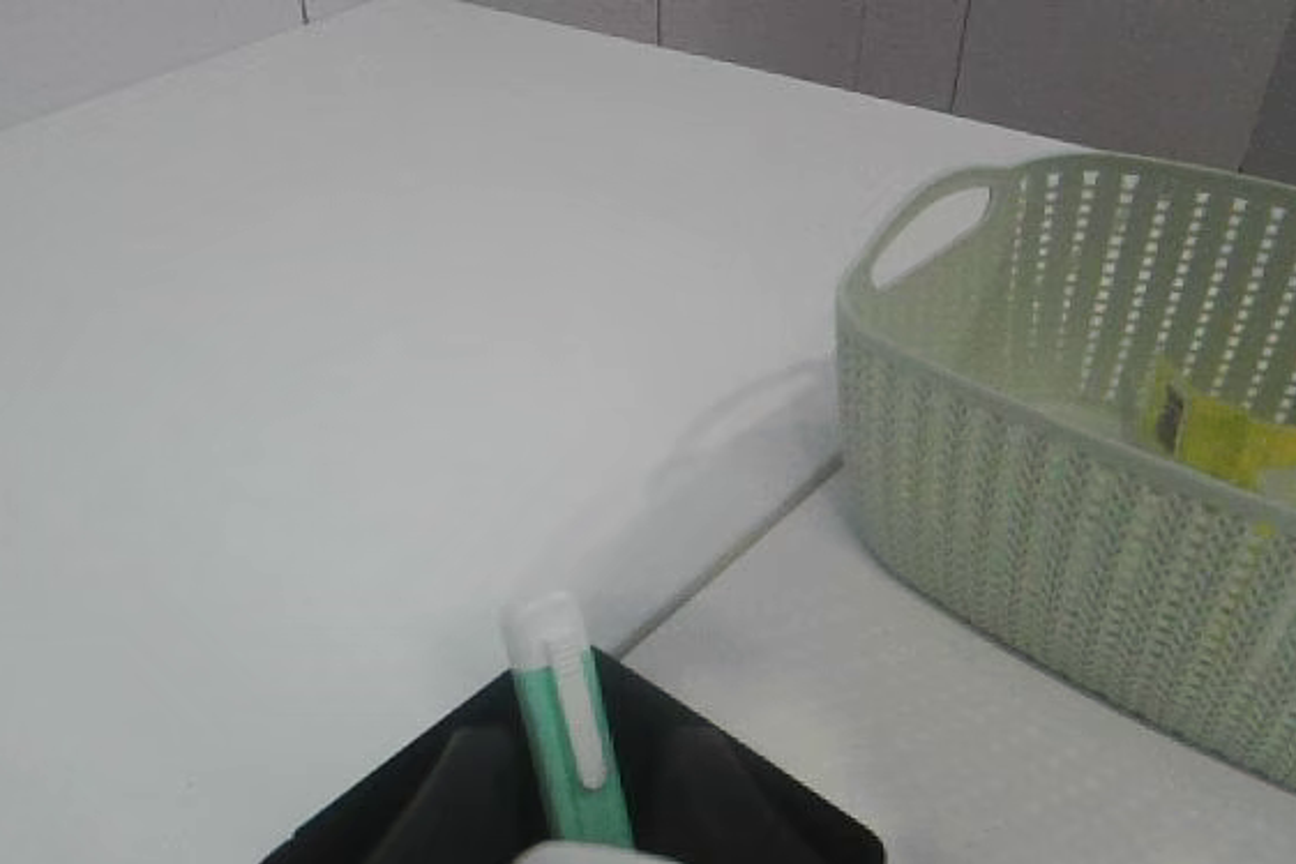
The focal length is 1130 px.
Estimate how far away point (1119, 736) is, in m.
0.312
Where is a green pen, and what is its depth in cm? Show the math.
Location: (552, 662)
Endpoints: (528, 734), (604, 716)
Apparent size = sqrt((604 - 528)^2 + (734 - 716)^2) = 78 px
Actual size: about 1.4 cm
Distance from the camera = focal length * actual size / apparent size = 1130 * 1.4 / 78 = 20.3 cm
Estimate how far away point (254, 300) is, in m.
0.531
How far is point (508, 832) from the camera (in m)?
0.096
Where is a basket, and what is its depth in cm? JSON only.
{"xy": [1135, 574], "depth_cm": 27.7}
